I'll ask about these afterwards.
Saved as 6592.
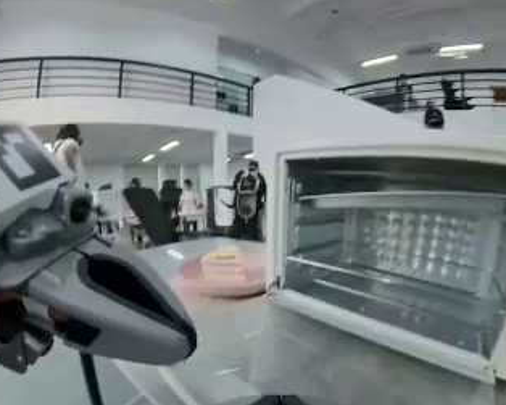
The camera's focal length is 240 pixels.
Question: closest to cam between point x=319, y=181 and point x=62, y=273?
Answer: point x=62, y=273

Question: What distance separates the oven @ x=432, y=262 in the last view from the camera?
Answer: 14.9 inches

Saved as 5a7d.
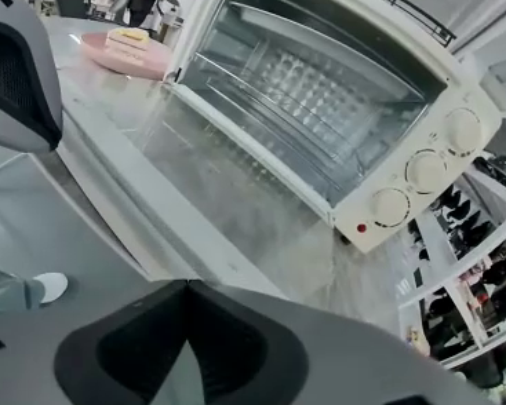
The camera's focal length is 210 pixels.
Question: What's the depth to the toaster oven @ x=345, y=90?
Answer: 16.4 inches

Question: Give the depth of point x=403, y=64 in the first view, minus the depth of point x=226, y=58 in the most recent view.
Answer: 236.5 inches

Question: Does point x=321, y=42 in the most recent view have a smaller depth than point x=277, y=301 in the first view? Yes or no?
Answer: yes

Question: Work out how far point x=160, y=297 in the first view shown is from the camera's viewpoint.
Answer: 6.4 inches

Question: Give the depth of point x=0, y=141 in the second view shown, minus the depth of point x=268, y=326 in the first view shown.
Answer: -10.3 inches

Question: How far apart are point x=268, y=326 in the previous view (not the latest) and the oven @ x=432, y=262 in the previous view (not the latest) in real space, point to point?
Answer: 13.2 inches

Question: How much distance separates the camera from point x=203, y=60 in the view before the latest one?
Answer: 211.5 inches

